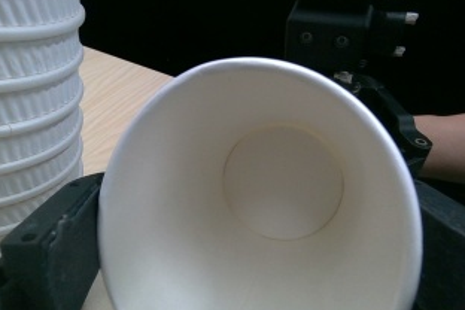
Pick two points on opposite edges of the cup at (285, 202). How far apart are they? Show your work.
Actual span ~ 6.7 cm
Opposite edges: (100, 202), (416, 202)
Apparent span = 416 - 100 = 316 px
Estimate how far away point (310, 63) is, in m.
0.187
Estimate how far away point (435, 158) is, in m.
0.290
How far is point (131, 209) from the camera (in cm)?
8.2
